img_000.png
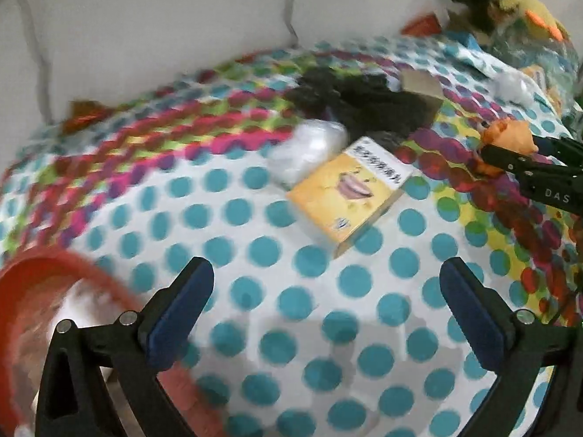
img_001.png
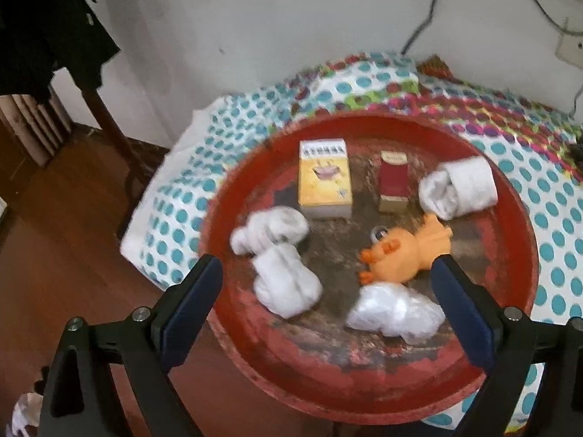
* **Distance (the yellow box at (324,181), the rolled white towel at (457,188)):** 133 mm
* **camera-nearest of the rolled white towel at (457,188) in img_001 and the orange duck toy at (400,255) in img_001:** The orange duck toy
